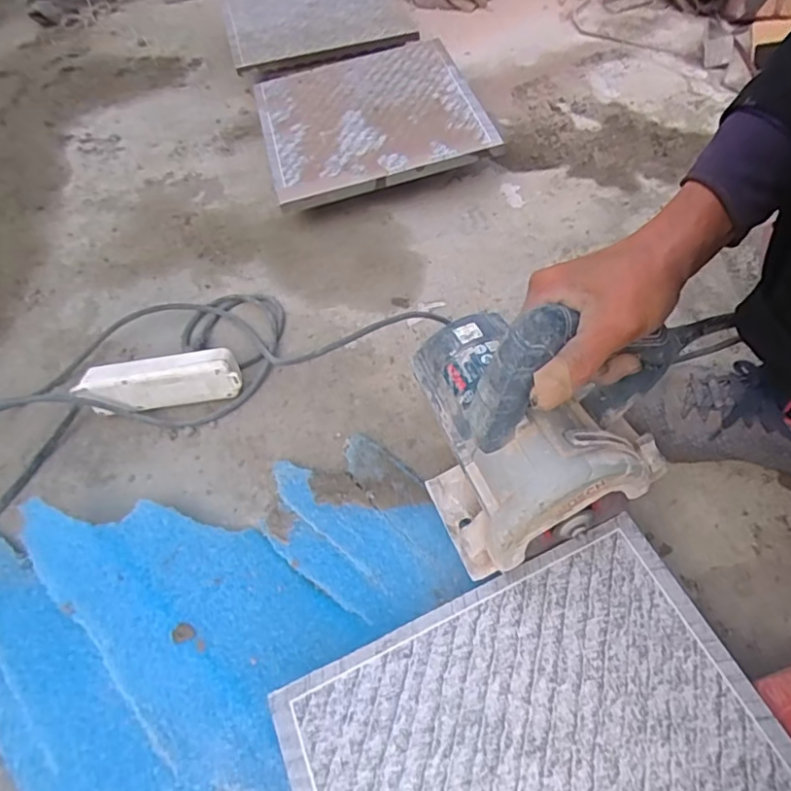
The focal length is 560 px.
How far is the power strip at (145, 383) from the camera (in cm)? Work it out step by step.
Edge pixels: (71, 393), (240, 367)
Physical size ≈ 18.6 cm
Size in pixels = √((240 - 71)² + (393 - 367)²) = 171 px
Distance = focal length · physical size / size in pixels = 560 · 18.6 / 171 = 60.9 cm
